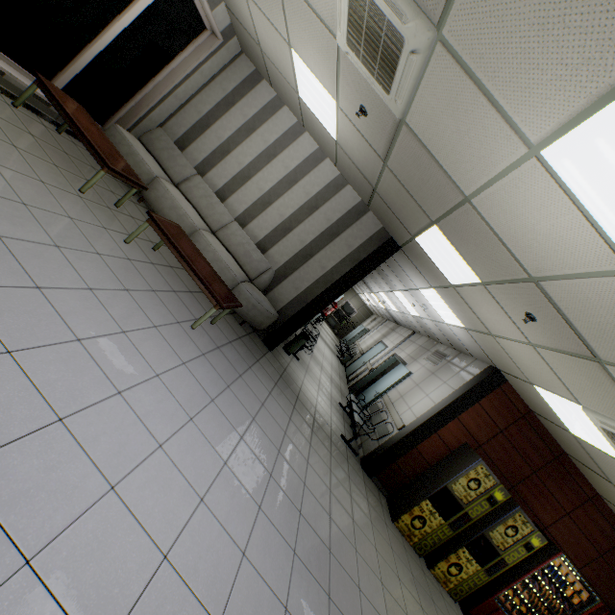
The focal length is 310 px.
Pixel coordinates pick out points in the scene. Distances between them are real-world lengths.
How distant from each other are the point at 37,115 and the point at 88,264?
3.12 m

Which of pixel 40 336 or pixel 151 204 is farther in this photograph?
pixel 151 204

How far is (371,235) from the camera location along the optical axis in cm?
602

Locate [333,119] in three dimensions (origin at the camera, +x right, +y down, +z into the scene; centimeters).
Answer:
(38, -273, 447)

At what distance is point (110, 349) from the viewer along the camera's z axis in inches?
98.7

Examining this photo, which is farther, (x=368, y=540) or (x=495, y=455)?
(x=495, y=455)

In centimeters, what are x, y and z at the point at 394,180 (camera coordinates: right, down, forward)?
(116, -170, 411)

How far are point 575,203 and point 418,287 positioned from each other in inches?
193

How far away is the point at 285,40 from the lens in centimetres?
408

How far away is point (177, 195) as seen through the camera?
18.3ft

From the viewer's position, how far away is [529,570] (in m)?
5.23

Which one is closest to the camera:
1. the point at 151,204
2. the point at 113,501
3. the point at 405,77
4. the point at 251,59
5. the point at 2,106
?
the point at 113,501

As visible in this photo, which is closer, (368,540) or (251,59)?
(368,540)

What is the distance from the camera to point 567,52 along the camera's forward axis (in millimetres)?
1479

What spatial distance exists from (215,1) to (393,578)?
8.99 metres

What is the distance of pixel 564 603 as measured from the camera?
17.3ft

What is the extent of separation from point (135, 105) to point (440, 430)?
850 centimetres

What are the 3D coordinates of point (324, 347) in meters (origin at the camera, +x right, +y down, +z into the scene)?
(0.74, 1.75, 13.53)

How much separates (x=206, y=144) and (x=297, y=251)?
112 inches

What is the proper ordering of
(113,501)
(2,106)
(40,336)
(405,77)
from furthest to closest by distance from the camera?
(2,106)
(405,77)
(40,336)
(113,501)

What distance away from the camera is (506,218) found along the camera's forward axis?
8.81ft

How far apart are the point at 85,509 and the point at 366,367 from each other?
36.7ft

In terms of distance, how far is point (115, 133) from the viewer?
5438 millimetres
